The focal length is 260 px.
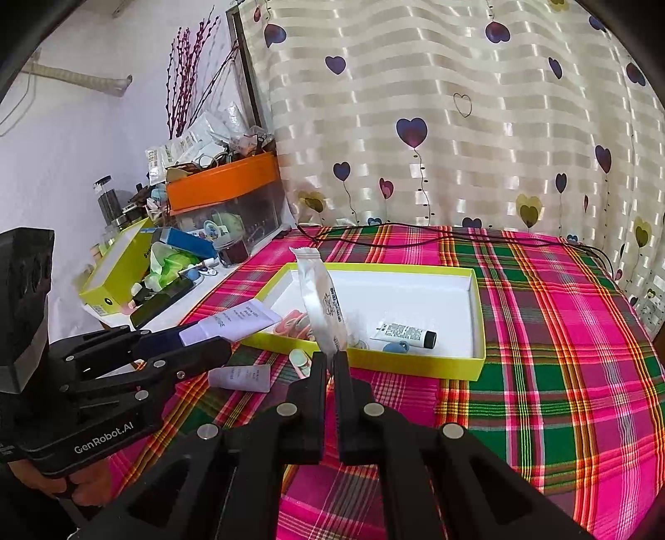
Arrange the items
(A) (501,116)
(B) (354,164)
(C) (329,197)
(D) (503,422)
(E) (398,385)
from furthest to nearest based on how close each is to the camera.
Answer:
(C) (329,197) > (B) (354,164) > (A) (501,116) > (E) (398,385) > (D) (503,422)

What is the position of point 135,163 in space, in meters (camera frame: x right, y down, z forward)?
(-0.846, -0.556, 0.765)

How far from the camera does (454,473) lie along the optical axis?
1.93 inches

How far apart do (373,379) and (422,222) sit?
425 mm

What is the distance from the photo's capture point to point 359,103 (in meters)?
0.444

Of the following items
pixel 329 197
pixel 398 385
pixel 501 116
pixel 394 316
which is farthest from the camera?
pixel 329 197

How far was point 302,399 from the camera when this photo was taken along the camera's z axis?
86 mm

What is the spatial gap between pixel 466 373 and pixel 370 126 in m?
0.508

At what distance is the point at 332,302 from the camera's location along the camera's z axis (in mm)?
137

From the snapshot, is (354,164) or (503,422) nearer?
(503,422)

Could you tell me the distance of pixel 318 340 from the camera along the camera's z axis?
4.87 inches

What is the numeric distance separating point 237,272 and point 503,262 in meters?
0.502

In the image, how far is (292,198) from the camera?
0.580 metres

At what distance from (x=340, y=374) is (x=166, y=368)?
9.0 centimetres

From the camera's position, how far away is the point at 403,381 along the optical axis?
9.05 inches

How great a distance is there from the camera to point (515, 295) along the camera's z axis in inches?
11.30

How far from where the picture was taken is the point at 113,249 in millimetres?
540

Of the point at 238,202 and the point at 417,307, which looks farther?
the point at 238,202

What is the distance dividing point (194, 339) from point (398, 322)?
8.87 inches

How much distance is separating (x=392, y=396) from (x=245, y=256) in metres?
0.448

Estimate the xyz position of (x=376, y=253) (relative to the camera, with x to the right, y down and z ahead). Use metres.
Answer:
(0.084, -0.069, 0.453)

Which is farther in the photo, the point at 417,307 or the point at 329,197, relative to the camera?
the point at 329,197

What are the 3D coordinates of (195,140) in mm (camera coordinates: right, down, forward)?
(-365, -412, 535)
